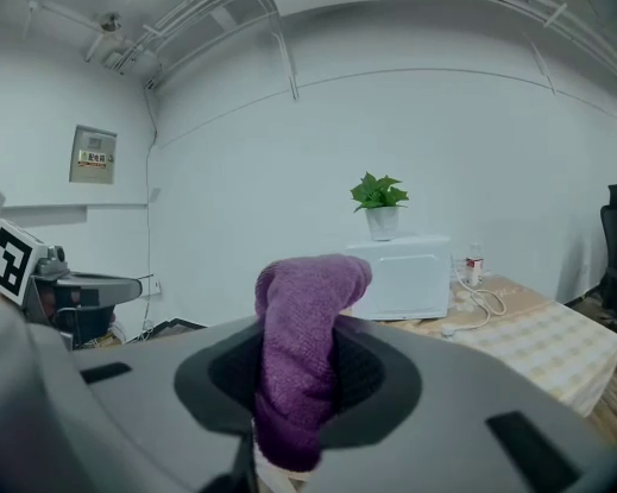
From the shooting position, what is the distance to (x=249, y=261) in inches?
56.90

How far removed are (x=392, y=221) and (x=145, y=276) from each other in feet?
7.491

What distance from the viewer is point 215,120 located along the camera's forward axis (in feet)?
4.225

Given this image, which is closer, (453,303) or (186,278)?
(453,303)

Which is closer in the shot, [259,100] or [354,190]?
[354,190]

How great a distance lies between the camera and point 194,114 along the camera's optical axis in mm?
1326

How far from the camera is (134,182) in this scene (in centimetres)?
135.7

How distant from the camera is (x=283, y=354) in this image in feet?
0.256

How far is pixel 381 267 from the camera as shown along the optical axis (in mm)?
504

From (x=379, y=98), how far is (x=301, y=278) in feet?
4.901

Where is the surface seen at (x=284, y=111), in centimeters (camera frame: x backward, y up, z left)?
(-115.1, 104.4, 17.6)

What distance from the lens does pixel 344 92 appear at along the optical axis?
1.034 m

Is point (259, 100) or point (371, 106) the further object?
point (259, 100)

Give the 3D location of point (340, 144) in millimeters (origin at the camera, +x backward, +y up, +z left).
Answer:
(-1121, 707, -231)

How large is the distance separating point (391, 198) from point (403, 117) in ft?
3.327

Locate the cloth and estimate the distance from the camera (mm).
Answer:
(301,354), 77 mm

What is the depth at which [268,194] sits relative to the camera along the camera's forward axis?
4.273ft

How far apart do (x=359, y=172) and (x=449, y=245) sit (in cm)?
85.8
